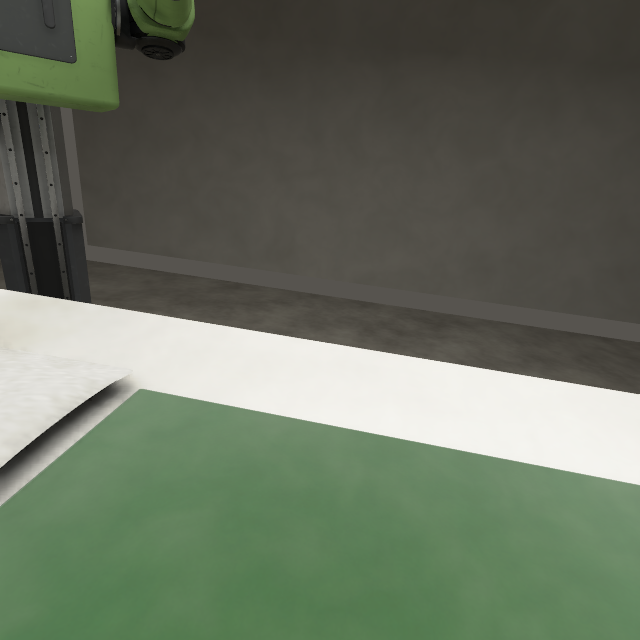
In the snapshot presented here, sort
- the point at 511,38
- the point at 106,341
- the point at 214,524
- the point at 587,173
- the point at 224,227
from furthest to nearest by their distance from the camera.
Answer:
1. the point at 224,227
2. the point at 587,173
3. the point at 511,38
4. the point at 106,341
5. the point at 214,524

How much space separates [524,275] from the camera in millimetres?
3497

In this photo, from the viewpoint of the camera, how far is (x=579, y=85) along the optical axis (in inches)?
116.83

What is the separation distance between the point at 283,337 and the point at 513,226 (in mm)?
3450

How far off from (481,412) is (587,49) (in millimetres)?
3696

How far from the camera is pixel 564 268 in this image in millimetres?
3418

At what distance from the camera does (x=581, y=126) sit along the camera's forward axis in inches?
120.14

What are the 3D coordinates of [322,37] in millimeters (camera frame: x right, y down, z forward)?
(20, -2223, 3162)

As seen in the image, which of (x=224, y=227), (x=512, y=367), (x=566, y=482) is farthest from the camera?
(x=224, y=227)

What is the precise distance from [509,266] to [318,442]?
3.65m

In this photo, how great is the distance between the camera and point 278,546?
207 millimetres

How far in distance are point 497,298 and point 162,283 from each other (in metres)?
2.89

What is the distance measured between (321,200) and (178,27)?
3.00m

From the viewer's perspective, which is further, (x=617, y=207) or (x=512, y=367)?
(x=617, y=207)

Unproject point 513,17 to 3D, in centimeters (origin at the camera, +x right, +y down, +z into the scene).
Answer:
(139.7, -218.4, 290.2)

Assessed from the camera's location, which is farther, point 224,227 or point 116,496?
point 224,227

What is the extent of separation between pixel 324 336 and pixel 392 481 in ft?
7.59

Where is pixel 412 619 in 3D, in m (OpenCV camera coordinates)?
(0.041, 0.134, 0.180)

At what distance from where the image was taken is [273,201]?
3.67m

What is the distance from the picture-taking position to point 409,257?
3.62m

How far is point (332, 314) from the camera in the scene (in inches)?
116.56

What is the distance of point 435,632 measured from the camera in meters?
0.18

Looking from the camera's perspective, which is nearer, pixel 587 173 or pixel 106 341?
pixel 106 341
